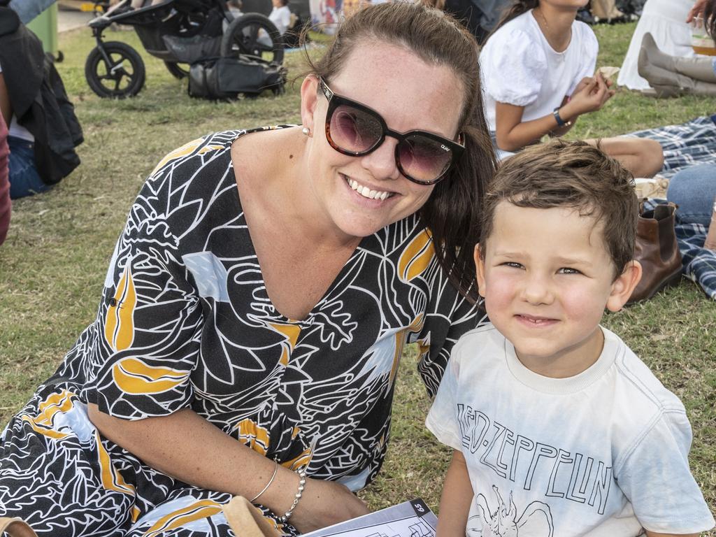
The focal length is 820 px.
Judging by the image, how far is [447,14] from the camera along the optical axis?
1767 millimetres

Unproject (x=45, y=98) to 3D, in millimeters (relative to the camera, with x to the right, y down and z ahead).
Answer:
(-1937, -1050, 5082)

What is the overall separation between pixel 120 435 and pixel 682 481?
1160mm

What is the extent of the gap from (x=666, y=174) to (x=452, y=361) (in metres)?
2.99

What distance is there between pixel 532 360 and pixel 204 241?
0.71 meters

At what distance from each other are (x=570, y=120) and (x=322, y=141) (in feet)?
8.89

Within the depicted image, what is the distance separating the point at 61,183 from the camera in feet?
17.9

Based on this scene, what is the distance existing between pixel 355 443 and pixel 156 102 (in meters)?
6.18

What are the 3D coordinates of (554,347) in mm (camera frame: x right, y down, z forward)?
(355, 143, 1480)

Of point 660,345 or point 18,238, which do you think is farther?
point 18,238

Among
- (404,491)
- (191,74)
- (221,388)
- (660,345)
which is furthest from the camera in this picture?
(191,74)

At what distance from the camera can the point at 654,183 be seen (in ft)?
12.9

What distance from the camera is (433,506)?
252cm

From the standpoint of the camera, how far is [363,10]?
1694 millimetres

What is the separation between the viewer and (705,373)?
2934 mm

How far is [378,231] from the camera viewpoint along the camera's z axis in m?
1.84

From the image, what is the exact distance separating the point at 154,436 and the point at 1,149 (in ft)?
8.76

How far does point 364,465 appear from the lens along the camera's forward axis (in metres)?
2.13

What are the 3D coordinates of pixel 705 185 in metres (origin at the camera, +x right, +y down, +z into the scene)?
(1.61, -0.38, 3.80)

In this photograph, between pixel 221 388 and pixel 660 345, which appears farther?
pixel 660 345

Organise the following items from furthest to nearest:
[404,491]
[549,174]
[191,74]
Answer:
[191,74] → [404,491] → [549,174]

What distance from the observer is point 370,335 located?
184cm

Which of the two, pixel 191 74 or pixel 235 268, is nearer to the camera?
pixel 235 268
